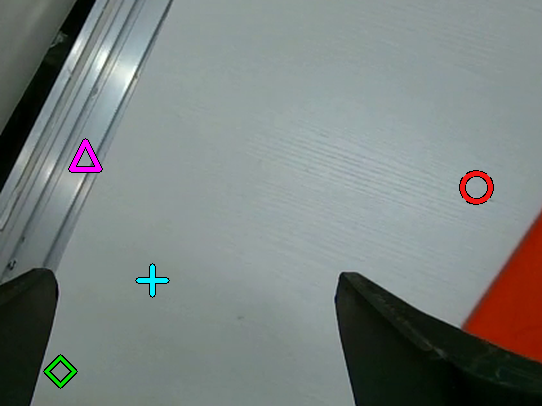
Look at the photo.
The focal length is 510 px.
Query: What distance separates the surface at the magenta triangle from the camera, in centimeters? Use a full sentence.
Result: Measured from the camera, the surface at the magenta triangle is 42.0 centimeters away.
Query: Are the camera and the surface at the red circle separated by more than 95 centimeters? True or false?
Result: False.
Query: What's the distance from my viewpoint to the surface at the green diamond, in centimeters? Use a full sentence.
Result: Seen from the camera, the surface at the green diamond lies at a depth of 38.3 centimeters.
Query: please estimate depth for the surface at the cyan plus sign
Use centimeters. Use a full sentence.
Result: The camera sees the surface at the cyan plus sign at a depth of 39.8 centimeters.
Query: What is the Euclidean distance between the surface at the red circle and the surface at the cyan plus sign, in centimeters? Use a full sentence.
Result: The Euclidean distance from the surface at the red circle to the surface at the cyan plus sign measures 26.7 centimeters.
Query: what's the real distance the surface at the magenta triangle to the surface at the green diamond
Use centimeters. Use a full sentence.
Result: The direct distance between the surface at the magenta triangle and the surface at the green diamond works out to 18.1 centimeters.
